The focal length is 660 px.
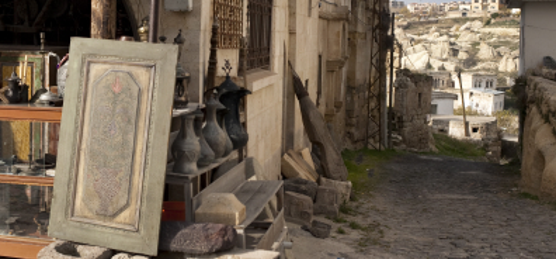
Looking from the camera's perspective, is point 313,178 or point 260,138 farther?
point 313,178

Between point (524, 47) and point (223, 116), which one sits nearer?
point (223, 116)

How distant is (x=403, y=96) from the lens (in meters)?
28.0

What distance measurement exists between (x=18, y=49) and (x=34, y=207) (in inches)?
64.2

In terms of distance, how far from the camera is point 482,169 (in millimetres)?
19274

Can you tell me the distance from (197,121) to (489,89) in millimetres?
59757

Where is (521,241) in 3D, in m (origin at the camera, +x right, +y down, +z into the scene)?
(2.98, 1.36, 8.80)

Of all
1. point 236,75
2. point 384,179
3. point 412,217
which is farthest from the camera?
point 384,179

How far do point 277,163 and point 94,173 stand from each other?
663cm

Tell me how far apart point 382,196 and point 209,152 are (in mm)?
8679

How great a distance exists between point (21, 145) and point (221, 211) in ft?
4.95

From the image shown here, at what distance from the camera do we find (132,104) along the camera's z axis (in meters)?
4.11

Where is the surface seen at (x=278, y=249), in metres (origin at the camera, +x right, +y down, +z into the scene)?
(-0.01, 0.94, 5.31)

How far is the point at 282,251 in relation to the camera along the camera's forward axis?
5.47m

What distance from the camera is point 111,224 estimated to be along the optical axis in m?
4.15

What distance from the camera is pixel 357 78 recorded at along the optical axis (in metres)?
24.2

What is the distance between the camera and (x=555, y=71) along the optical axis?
19.3 meters

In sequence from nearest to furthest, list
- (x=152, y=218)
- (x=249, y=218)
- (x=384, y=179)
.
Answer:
(x=152, y=218) → (x=249, y=218) → (x=384, y=179)

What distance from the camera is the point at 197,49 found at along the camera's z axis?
6.37 m

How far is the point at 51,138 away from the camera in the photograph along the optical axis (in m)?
4.49

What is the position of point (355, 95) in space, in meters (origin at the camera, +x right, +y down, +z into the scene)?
(2.68, -1.23, 23.69)

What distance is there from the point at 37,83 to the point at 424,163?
16.6m

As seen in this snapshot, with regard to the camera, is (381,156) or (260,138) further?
(381,156)
